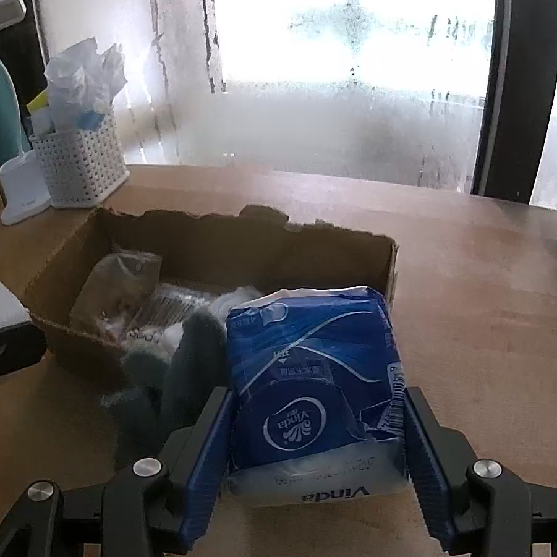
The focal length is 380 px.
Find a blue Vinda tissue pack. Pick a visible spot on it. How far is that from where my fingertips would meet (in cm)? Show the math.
Where the fingertips would meet: pixel (321, 400), depth ≈ 12.9 cm
Blue Vinda tissue pack: pixel (313, 360), depth ≈ 11.7 cm
Forward = object depth − fingertip depth = 11.7 − 12.9 = -1.2 cm
Right of the fingertips ≈ -0.3 cm
Down from the fingertips ≈ -1.7 cm
Straight-line distance = √(forward² + right² + down²) = √((-1.2)² + (-0.3)² + (-1.7)²) = 2.1 cm
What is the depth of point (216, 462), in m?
0.091
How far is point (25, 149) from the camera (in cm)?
48.4
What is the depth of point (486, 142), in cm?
42.5
